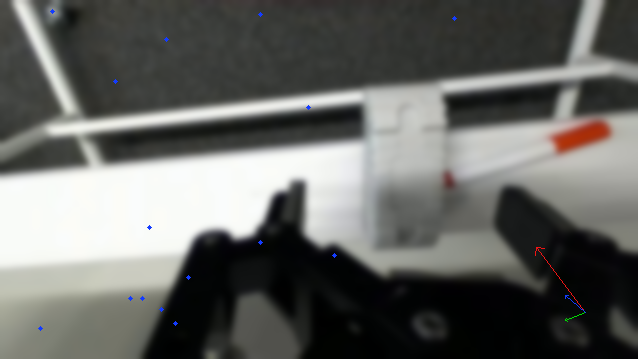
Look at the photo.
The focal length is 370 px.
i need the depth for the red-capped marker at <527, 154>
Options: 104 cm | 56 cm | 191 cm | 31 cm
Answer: 31 cm
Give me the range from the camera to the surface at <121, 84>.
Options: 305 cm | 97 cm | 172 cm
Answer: 97 cm
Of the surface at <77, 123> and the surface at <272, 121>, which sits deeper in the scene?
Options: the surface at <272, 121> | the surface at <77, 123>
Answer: the surface at <272, 121>
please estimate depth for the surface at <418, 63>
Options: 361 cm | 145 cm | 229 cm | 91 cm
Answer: 91 cm
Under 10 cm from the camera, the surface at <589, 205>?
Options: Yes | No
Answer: No
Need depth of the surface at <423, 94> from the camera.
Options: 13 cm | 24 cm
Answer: 24 cm
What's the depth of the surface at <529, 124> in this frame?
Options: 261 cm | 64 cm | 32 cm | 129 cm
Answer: 32 cm
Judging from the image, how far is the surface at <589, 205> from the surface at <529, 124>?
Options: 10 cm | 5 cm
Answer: 10 cm
